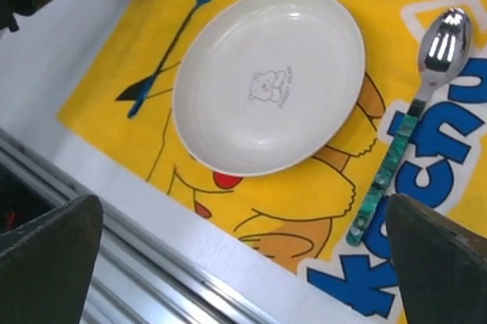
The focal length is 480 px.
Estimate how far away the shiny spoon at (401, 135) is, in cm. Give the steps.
True span ~ 21.0 cm
Opposite edges: (348, 242), (464, 11)
Apparent span = sqrt((464 - 348)**2 + (242 - 11)**2) = 258 px
Depth = focal length * true span / apparent span = 480 * 21.0 / 258 = 39.1 cm
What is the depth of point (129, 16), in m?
0.609
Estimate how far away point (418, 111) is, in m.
0.391
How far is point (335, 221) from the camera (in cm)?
39.6
